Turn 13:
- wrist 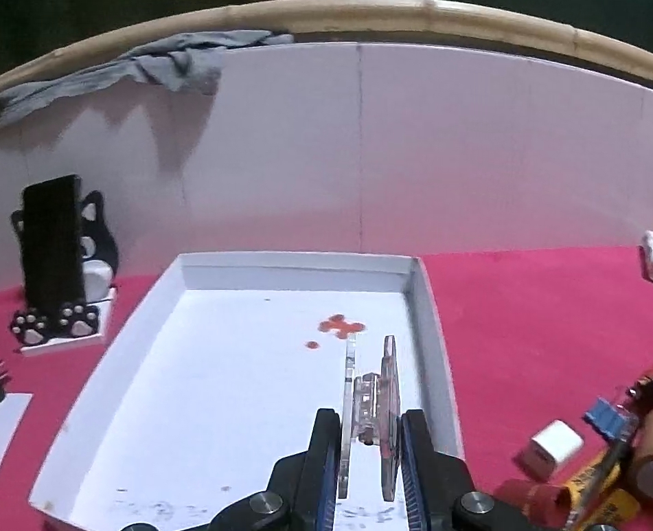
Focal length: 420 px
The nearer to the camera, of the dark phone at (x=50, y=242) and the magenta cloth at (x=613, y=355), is the magenta cloth.
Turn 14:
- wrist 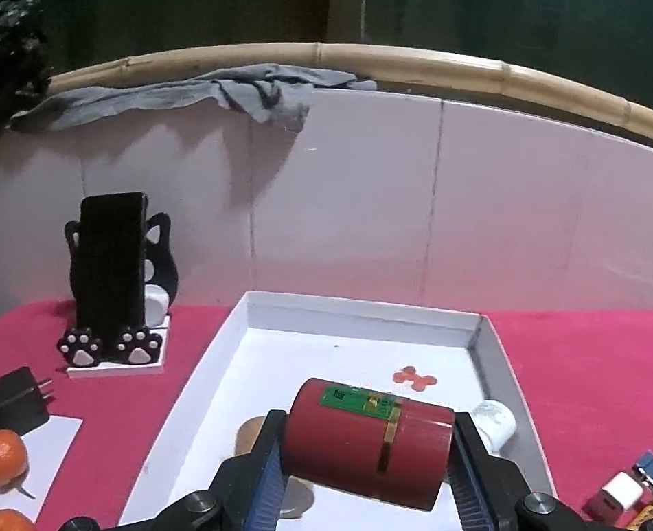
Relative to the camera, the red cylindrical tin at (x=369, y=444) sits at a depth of 9.3 cm.
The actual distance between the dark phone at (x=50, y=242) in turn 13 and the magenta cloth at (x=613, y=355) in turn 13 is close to 57.0 cm.
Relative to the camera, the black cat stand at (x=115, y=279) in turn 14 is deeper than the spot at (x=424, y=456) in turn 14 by 28.7 cm.
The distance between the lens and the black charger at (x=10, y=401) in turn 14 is 26.0 cm.
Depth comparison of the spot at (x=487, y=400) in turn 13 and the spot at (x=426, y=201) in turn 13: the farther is the spot at (x=426, y=201) in turn 13.
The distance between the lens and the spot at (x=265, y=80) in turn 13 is 41.0 cm.
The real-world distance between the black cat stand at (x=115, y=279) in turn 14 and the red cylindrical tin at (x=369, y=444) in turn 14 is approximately 35.9 cm.
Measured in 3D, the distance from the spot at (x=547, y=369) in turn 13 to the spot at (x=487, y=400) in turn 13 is 7.1 cm.
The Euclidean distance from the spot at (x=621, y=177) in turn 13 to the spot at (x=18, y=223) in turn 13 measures 76.3 cm.
